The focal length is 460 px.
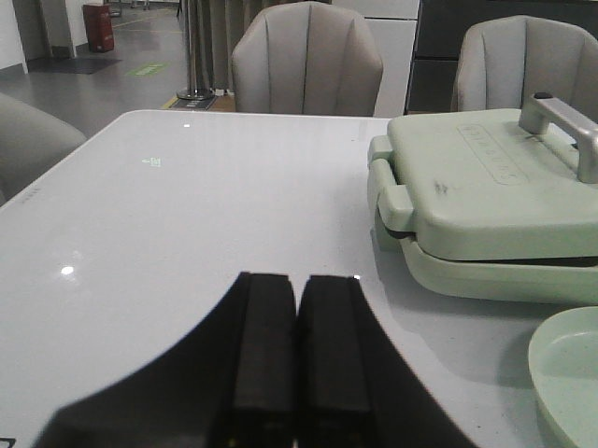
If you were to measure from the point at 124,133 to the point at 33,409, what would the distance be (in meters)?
0.562

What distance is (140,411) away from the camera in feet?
0.210

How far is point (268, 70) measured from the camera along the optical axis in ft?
5.070

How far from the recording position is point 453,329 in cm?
36.8

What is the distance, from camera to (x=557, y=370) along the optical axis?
1.068 feet

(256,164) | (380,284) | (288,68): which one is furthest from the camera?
(288,68)

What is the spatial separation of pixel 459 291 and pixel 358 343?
11.73 inches

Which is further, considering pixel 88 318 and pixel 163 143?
pixel 163 143

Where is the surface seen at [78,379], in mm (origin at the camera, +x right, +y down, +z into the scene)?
(-151, 121, 316)

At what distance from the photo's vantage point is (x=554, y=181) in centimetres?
37.5

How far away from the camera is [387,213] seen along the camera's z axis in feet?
1.260

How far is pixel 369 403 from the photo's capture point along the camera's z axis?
0.237 ft

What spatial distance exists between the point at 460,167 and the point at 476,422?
0.209 m

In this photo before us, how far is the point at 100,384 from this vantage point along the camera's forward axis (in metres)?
0.313

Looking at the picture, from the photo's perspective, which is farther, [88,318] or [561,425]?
[88,318]

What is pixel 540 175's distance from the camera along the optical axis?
385 mm

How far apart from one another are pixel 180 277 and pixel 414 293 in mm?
211

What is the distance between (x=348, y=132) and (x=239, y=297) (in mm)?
743

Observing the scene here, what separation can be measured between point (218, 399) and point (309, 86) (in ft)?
5.136

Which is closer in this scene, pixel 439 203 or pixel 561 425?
pixel 561 425

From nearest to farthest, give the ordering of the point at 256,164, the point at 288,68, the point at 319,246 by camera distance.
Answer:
1. the point at 319,246
2. the point at 256,164
3. the point at 288,68

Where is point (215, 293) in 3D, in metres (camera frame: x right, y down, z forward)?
(-0.074, 0.079, 0.402)

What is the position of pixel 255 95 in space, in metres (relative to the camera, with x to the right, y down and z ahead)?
(-0.147, -0.359, 1.527)
